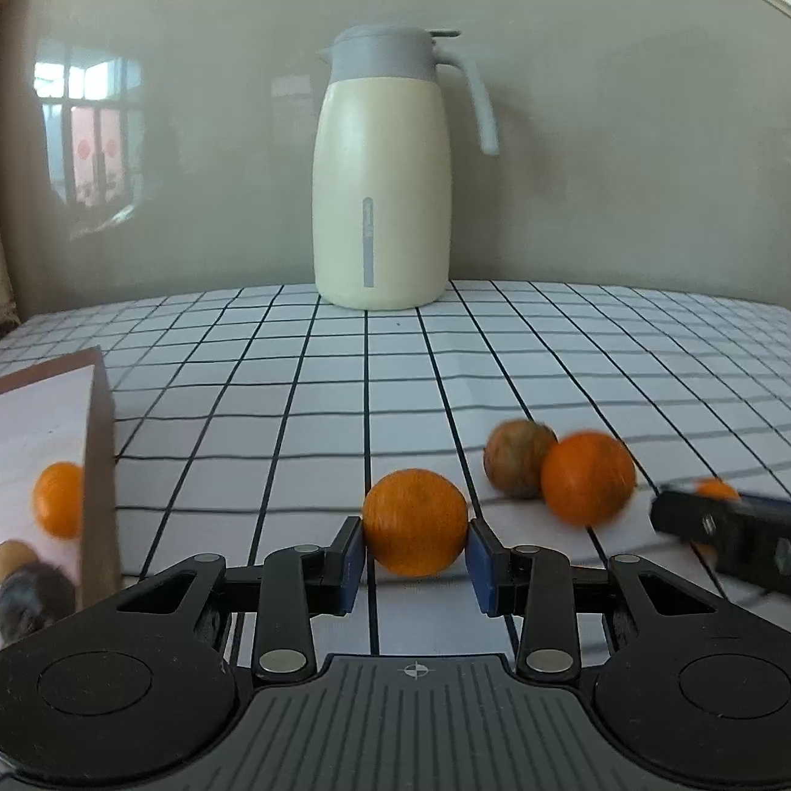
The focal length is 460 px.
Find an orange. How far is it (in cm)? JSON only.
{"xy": [414, 521], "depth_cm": 13.1}
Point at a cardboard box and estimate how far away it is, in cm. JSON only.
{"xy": [97, 487], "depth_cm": 15.3}
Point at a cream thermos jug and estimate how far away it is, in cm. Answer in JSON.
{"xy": [383, 182], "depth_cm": 34.4}
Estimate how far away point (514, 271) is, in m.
0.53
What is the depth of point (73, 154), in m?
0.38
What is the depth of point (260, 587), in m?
0.09
